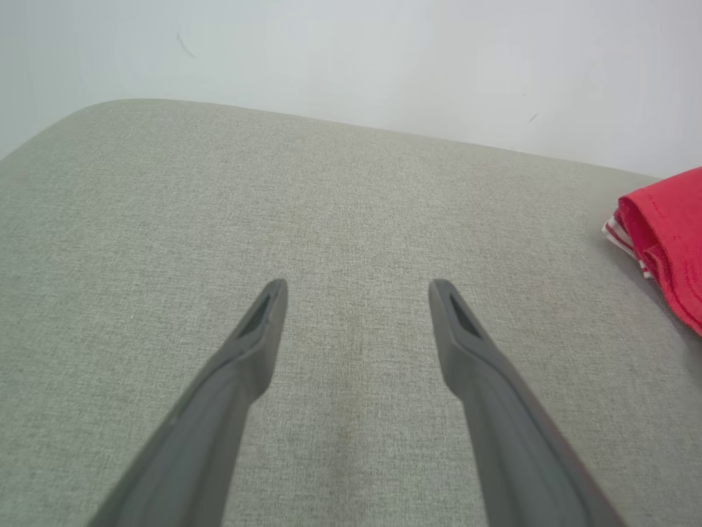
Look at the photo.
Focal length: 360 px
Could you estimate how far the surface at x=30, y=465 is from the camera? (in metres) Number only. Answer: 0.148
ok so the surface at x=544, y=162 and the surface at x=659, y=451, which one is further away from the camera in this shot Answer: surface at x=544, y=162
is the surface at x=638, y=447 closer than 0.4 metres to the camera
Yes or no? Answer: Yes.
